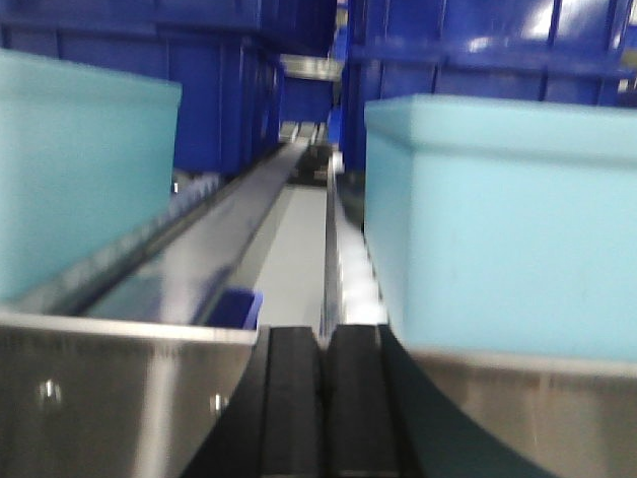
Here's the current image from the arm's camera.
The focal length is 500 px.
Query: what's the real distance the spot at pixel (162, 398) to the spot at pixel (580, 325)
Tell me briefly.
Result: Best guess: 17.6 centimetres.
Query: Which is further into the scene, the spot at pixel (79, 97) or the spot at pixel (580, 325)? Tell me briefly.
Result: The spot at pixel (79, 97) lies farther out.
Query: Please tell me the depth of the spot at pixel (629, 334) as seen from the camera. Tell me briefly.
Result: I'd estimate 22.5 centimetres.
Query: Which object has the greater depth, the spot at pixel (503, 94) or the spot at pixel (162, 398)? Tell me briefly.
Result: The spot at pixel (503, 94), I'd say.
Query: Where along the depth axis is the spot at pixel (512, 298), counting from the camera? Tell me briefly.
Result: About 20.6 centimetres.
